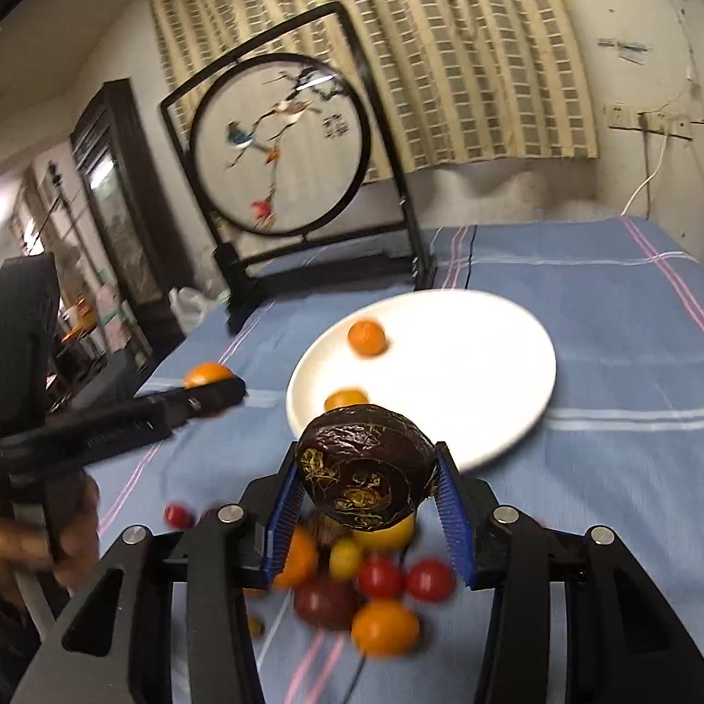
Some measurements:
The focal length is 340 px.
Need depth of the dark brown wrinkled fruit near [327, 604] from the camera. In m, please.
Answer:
0.162 metres
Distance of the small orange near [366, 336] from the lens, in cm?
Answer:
36.8 centimetres
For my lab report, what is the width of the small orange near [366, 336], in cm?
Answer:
4.0 centimetres
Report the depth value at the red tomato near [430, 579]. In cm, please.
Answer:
16.6 centimetres
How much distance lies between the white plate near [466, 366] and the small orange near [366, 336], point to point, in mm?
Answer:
113 millimetres
